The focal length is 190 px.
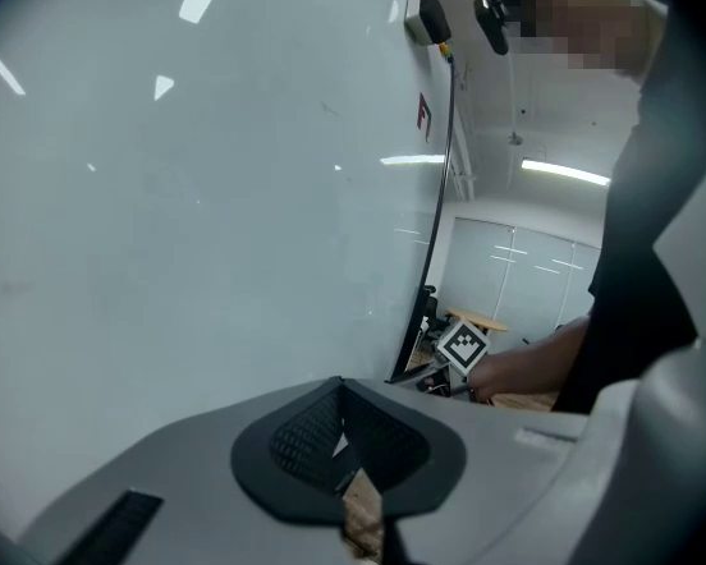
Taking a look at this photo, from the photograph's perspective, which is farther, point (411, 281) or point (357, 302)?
point (411, 281)

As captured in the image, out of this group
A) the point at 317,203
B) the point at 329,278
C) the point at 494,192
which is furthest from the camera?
the point at 494,192

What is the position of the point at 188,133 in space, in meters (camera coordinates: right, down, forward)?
(-0.064, -0.060, 0.049)

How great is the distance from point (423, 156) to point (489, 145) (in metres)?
3.693

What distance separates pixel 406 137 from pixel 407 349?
0.366 metres

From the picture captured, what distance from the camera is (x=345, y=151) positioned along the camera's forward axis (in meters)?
0.123

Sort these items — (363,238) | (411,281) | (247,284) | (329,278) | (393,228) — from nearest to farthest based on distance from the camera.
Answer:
1. (247,284)
2. (329,278)
3. (363,238)
4. (393,228)
5. (411,281)

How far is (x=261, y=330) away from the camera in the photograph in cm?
10.5

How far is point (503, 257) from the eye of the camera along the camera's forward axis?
2899mm

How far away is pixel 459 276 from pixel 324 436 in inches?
148.70

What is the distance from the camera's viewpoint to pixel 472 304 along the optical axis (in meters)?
3.156

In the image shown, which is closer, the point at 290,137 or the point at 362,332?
the point at 290,137

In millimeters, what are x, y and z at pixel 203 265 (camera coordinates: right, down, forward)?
(-66, -8, 71)

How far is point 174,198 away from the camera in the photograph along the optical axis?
0.054m

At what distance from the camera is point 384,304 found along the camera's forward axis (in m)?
0.244

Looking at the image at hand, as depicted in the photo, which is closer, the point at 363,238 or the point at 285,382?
the point at 285,382

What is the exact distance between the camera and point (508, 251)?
2.847m

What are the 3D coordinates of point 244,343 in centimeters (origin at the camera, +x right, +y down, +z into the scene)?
(-6.1, 3.5, 9.7)

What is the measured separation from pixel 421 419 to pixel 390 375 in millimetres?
343

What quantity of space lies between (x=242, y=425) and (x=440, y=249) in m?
3.877

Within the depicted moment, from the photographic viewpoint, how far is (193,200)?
60mm

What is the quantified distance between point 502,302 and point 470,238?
49.01 inches

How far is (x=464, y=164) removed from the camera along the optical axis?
7.147 feet
